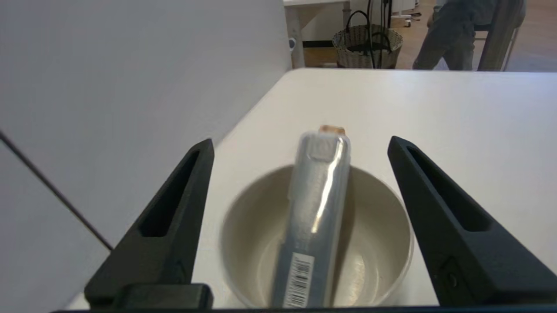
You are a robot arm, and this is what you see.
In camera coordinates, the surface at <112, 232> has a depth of 0.246 m.
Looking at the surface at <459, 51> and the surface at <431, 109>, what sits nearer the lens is the surface at <431, 109>.
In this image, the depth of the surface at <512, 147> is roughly 0.272 m.
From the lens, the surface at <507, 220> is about 0.220 m away.
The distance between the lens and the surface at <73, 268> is 0.228 m.
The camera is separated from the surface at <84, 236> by 0.229 m.
